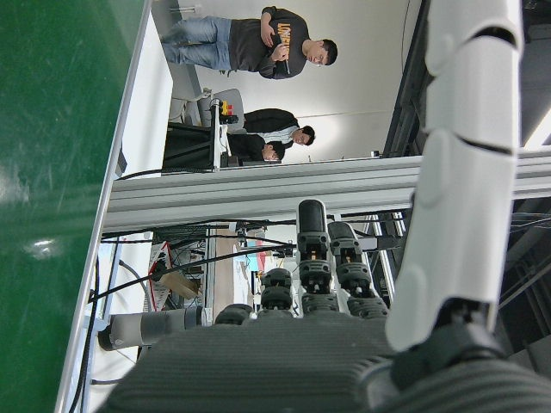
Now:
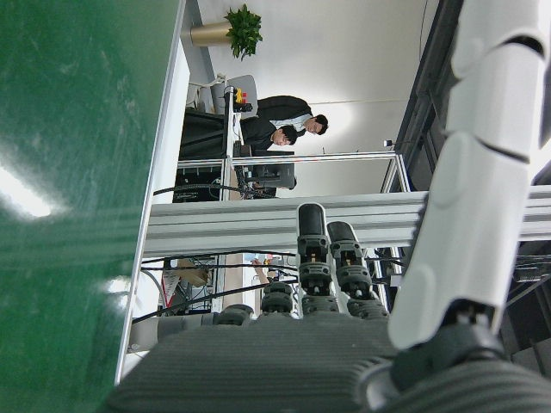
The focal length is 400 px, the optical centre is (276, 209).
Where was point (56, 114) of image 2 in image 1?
[12, 34]
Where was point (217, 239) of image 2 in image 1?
[189, 209]
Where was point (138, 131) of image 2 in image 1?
[102, 86]
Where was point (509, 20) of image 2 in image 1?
moved
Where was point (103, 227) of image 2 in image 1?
[64, 158]
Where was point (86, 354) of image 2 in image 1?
[45, 268]
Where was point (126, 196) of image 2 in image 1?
[90, 142]
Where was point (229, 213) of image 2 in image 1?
[201, 184]
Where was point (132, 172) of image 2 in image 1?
[96, 122]
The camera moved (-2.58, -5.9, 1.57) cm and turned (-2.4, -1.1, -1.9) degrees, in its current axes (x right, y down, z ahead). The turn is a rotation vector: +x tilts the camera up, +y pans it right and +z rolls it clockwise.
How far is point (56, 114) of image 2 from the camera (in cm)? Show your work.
Same point in image 1: (12, 34)
Lens distortion: small
Corrected for the turn = (12, 34) rotated by (2.4, 1.1, 1.9) degrees = (24, 7)
Parallax in y = 7 − 114 = -107 px
Pixels from centre = 7 − 209 = -202 px
Depth = (focal length × move down − pixels from centre × move ahead) ÷ parallax = (400 × (-5.9) − (-202) × 1.57) ÷ (-107) = (-2360 − (-317.14)) ÷ (-107) = -2042.86 ÷ (-107) = 19.1 cm
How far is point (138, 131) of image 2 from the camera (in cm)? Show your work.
Same point in image 1: (102, 86)
Lens distortion: small
Corrected for the turn = (102, 86) rotated by (2.4, 1.1, 1.9) degrees = (113, 63)
Parallax in y = 63 − 131 = -68 px
Pixels from centre = 63 − 209 = -146 px
Depth = (focal length × move down − pixels from centre × move ahead) ÷ parallax = (400 × (-5.9) − (-146) × 1.57) ÷ (-68) = (-2360 − (-229.22)) ÷ (-68) = -2130.78 ÷ (-68) = 31.3 cm
